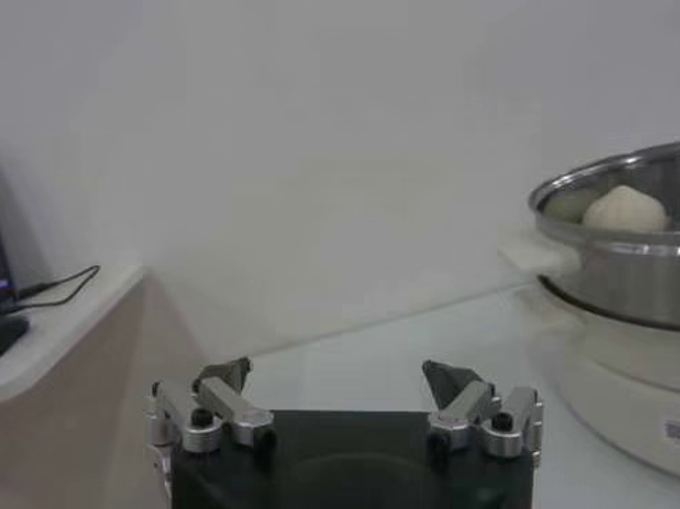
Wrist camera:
- quick q: point [61, 331] under 700 mm from the cam?
A. No B. Yes
- B
- Using depth, how far is point [583, 75] from point [245, 89]?
A. 237 mm B. 494 mm C. 1027 mm D. 114 mm
- B
- How far into the scene is point [583, 75], counting from the camera?
A. 1189 mm B. 2088 mm C. 677 mm
- C
- the camera and point [245, 89] less than 300 mm apart?
A. Yes B. No
- B
- What distance is point [47, 97] from the camera at?
A. 175 mm B. 636 mm C. 334 mm D. 1210 mm
- B
- Estimate depth: point [248, 28].
A. 1004 mm B. 627 mm
- B
